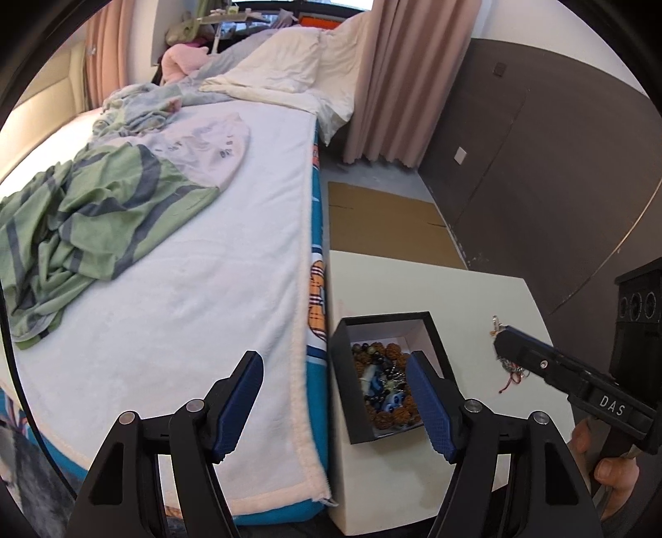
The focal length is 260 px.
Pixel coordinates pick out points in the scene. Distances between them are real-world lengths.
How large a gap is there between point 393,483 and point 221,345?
23.0 cm

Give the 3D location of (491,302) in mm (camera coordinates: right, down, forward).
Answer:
(279, 26, 385)

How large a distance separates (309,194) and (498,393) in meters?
0.460

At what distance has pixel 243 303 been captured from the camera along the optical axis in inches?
11.16

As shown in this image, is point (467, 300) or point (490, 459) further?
point (467, 300)

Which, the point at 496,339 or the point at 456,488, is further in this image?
the point at 496,339

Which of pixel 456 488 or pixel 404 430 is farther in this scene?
pixel 404 430

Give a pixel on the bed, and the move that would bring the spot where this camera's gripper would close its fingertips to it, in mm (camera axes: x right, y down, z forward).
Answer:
[198, 298], offset (-159, -22, 143)

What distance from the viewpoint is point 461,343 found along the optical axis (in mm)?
321

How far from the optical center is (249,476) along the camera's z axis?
6.87 inches

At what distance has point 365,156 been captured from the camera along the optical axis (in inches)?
63.31

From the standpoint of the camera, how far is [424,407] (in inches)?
3.43

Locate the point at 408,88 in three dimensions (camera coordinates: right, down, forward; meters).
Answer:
(0.456, -1.196, 1.134)

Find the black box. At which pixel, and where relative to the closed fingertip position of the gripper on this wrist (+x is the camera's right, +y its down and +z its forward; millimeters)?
(345,385), offset (12, 57, 97)

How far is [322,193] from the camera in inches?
49.43

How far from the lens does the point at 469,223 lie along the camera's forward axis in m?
1.138

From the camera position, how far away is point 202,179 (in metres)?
0.396

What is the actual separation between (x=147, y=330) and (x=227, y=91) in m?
1.130

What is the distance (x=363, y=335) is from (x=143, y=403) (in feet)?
0.811
